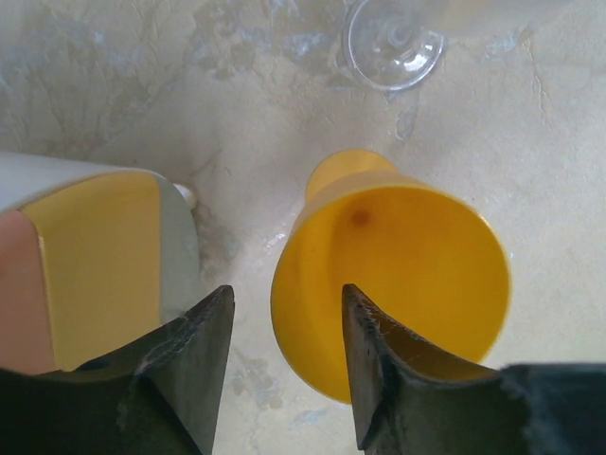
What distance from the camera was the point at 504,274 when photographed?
4.70 inches

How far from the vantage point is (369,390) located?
85 millimetres

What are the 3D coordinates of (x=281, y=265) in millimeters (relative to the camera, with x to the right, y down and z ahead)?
(-9, 12, 124)

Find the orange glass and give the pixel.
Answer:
(95, 256)

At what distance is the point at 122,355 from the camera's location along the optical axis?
8.0cm

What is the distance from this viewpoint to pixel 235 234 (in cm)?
29.6

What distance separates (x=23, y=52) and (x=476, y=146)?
1.099ft

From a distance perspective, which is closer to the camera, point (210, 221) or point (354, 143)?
point (354, 143)

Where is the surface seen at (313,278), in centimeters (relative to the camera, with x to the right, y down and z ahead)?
(0.3, 2.3, 17.8)

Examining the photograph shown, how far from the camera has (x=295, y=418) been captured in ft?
1.14

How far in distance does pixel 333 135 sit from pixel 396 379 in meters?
0.23

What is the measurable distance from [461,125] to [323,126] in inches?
3.89

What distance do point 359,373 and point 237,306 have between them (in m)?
0.23

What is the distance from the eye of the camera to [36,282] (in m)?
0.12

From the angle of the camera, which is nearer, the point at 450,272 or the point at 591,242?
the point at 450,272

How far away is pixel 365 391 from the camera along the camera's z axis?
9.2 centimetres

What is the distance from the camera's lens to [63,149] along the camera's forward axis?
28.3cm
